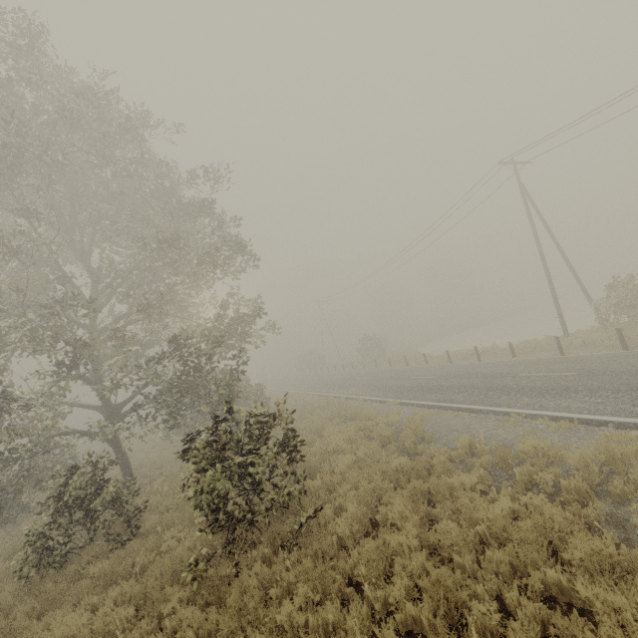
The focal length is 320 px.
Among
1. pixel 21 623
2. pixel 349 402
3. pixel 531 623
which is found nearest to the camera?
pixel 531 623

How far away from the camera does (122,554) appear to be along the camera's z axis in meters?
8.06

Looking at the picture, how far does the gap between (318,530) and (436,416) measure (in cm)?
736

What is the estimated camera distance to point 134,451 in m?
22.4

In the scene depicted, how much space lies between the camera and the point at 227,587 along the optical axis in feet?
18.9

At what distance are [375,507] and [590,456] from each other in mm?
4436

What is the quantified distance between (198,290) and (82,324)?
5230mm

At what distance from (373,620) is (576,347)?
18244 mm

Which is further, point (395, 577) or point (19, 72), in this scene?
point (19, 72)

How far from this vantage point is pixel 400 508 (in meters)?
6.11

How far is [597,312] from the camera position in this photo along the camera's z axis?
18281 millimetres

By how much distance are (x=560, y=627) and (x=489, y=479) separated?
3.75m

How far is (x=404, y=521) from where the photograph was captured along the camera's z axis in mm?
6086

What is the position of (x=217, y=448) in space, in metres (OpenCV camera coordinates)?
(-2.32, 2.96, 7.32)

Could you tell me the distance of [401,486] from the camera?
8.08 meters

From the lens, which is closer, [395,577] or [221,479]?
[395,577]

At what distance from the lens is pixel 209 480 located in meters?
6.05

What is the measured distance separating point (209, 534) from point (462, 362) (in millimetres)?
20621

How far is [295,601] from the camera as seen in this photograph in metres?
4.82

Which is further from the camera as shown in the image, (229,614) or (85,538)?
(85,538)

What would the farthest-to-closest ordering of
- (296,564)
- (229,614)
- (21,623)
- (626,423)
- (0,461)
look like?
1. (0,461)
2. (626,423)
3. (21,623)
4. (296,564)
5. (229,614)

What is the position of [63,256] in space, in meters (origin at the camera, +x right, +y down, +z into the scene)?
(-15.14, -3.69, 18.89)
